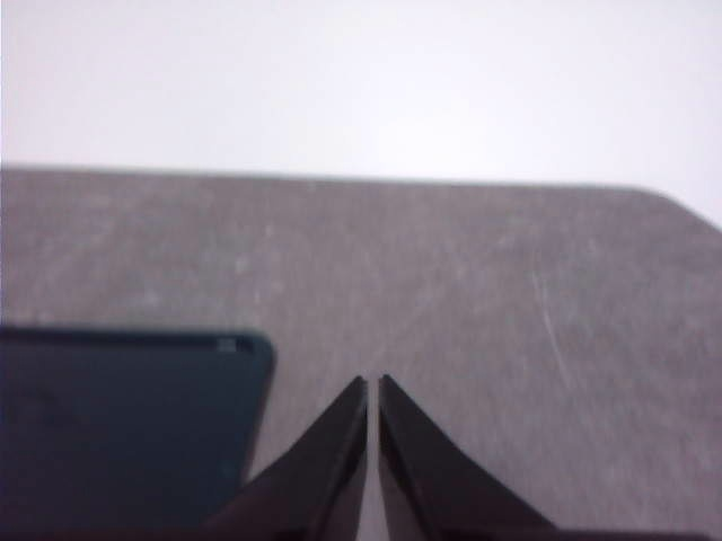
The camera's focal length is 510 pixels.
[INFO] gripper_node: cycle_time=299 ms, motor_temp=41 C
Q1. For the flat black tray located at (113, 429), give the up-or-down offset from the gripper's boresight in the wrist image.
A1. Down: 11.9 cm

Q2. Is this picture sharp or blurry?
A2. It's quite blurry, with soft edges and little fine detail.

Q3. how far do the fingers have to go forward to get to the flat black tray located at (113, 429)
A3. 13.4 cm

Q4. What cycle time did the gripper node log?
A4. 299 ms

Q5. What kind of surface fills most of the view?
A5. A greyish-brown, mottled flat surface

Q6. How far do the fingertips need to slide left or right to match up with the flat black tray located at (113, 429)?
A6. Left: 14.7 cm

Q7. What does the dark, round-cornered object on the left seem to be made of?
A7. Probably plastic

